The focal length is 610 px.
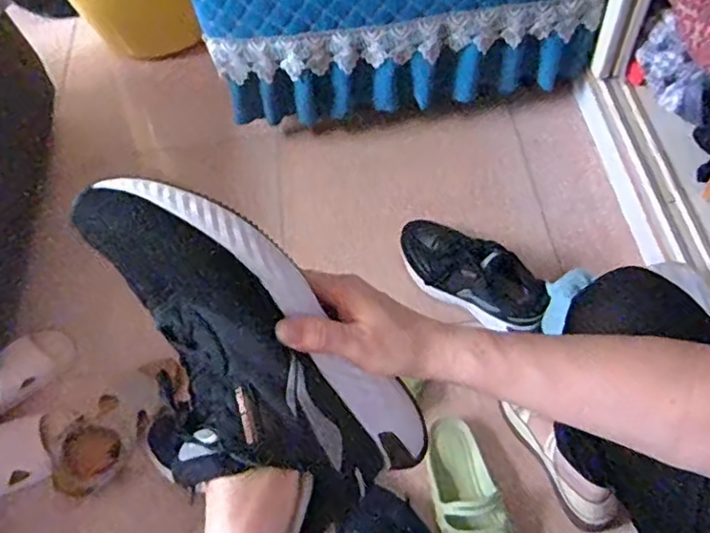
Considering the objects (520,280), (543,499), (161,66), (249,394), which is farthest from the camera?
(161,66)

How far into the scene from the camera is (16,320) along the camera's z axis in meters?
1.055

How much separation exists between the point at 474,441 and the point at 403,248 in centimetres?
35.8

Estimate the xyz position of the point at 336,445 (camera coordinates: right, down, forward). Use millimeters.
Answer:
(-12, 121, 413)

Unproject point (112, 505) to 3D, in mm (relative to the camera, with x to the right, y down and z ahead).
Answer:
(-365, 362, 943)

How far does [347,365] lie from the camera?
42.8 centimetres

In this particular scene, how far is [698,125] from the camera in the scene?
3.492 feet

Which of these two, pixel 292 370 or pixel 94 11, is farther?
pixel 94 11

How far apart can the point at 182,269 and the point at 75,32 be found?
1.423 meters

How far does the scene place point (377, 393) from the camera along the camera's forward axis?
0.439 meters

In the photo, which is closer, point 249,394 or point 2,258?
point 249,394

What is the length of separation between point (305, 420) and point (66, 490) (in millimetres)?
710

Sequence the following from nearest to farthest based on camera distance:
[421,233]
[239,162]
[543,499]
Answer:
[543,499] → [421,233] → [239,162]

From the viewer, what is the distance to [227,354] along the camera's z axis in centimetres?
40.2

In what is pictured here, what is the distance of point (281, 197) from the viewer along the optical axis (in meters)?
1.244

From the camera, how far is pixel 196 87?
1.496 meters

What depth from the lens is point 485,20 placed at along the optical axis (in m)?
1.077

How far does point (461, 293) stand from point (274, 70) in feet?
1.734

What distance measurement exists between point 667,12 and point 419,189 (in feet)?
1.755

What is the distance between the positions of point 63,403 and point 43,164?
47.1 cm

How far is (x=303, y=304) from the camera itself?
1.344 ft

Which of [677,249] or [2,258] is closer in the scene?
[677,249]

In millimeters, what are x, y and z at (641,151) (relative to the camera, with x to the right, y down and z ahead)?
(528, -212, 1095)
